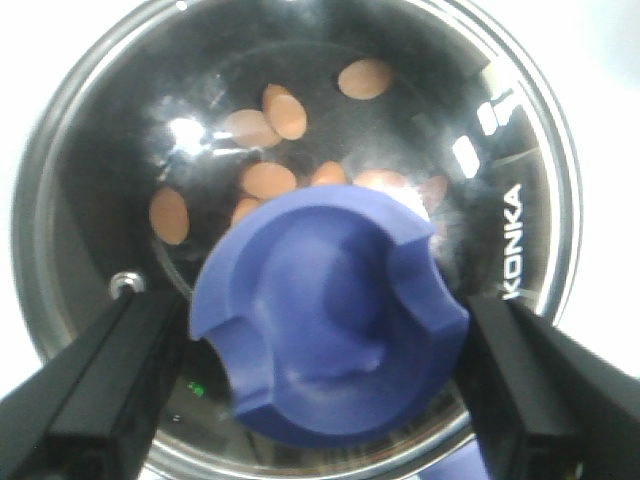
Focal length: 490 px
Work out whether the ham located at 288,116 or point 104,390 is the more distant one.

In terms of distance to the camera, between the ham located at 288,116 and point 104,390 the larger belongs to the ham located at 288,116.

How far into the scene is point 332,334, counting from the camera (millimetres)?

The z-distance from the camera to point 332,334 is 111 millimetres.

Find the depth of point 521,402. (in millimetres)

From where the picture was taken, point 521,402 is about 76 millimetres away.

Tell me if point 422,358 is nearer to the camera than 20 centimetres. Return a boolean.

True

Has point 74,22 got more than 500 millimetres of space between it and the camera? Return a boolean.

False

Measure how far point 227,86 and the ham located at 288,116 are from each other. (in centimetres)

The Euclidean distance from point 227,86 to the ham located at 288,116 measures 3 centimetres.

